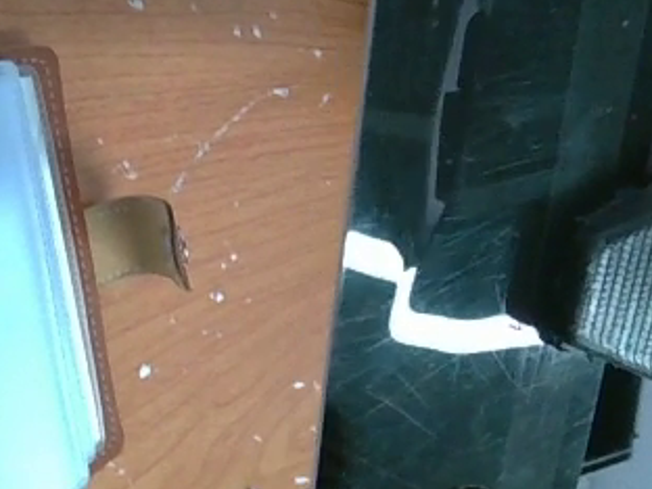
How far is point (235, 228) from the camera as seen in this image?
26.5cm

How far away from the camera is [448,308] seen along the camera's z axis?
106 mm

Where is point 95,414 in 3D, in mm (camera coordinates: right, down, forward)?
(-56, 41, 192)

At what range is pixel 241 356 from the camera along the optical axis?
26.7 centimetres

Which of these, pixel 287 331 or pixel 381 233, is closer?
pixel 381 233

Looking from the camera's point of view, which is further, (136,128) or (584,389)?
(136,128)

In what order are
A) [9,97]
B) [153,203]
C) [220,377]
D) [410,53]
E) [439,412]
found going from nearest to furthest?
1. [410,53]
2. [439,412]
3. [9,97]
4. [153,203]
5. [220,377]

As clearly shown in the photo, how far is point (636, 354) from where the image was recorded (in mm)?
117

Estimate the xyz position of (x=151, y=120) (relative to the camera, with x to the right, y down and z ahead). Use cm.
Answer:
(-4.9, -3.5, 22.5)

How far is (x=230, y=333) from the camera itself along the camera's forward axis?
0.262 metres

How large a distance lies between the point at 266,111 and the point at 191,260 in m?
0.067

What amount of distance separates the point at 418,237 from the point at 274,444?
0.662 ft

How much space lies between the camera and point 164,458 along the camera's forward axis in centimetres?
23.1

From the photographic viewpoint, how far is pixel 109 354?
0.687 ft

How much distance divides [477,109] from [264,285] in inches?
7.52

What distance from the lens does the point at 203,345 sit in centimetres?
24.8

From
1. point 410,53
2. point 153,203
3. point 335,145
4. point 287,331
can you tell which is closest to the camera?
point 410,53

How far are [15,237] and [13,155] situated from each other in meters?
0.017

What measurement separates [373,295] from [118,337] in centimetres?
13.0

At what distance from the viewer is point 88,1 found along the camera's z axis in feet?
0.667

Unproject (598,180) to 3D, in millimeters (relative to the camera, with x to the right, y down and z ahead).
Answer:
(35, -8, 115)

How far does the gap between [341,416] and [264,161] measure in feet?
0.620

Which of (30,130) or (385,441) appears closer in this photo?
(385,441)
